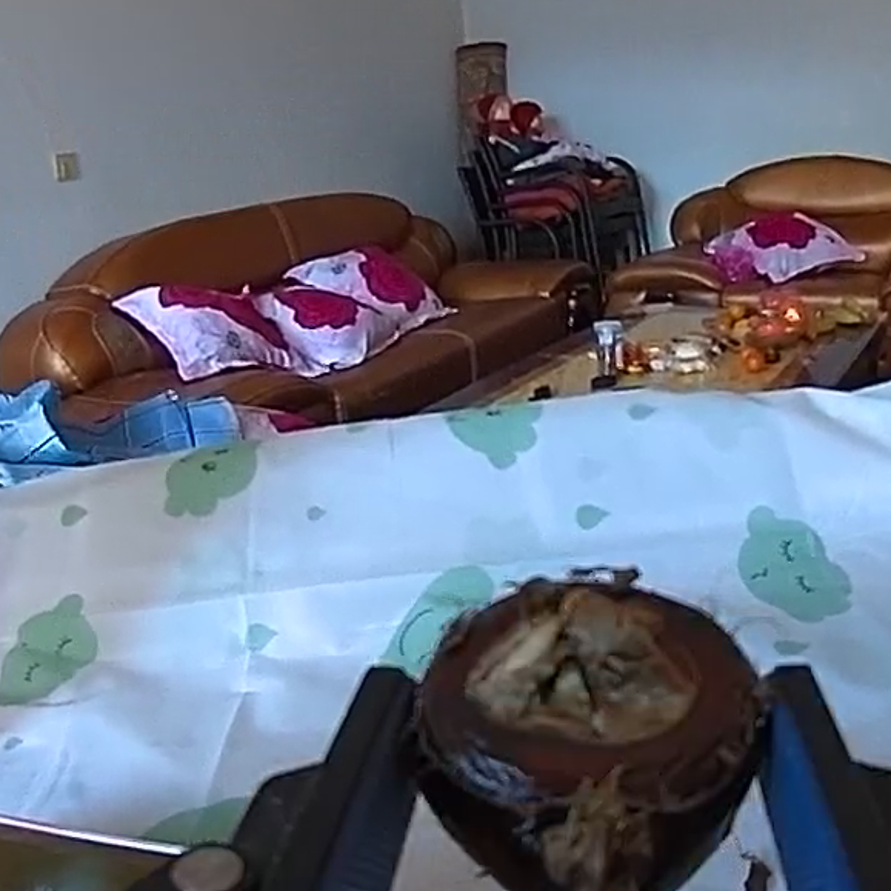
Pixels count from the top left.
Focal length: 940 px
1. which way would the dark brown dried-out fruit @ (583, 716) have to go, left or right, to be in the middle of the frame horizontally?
left
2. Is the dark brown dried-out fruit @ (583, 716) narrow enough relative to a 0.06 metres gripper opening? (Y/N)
Y
